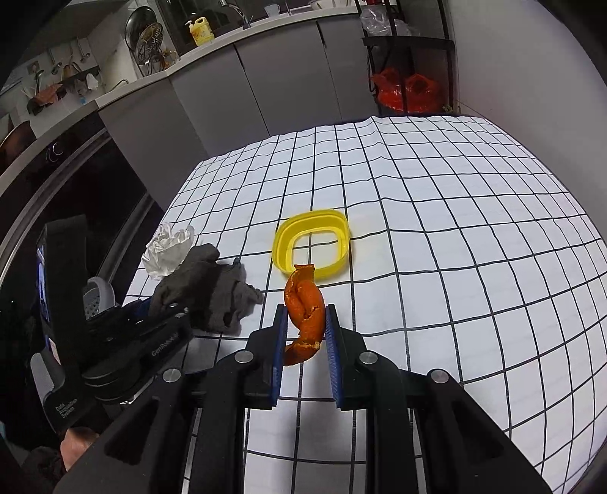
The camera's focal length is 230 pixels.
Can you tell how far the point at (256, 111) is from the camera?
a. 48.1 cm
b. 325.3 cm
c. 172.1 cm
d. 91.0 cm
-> d
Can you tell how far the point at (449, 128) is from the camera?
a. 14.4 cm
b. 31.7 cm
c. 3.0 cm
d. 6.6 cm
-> b
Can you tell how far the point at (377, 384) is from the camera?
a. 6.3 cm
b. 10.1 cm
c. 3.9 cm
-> a
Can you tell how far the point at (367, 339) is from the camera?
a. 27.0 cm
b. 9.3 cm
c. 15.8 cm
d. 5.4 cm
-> c
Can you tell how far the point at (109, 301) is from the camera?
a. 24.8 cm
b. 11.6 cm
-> a
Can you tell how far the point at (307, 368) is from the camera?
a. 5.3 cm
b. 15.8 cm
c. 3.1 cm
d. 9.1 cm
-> b
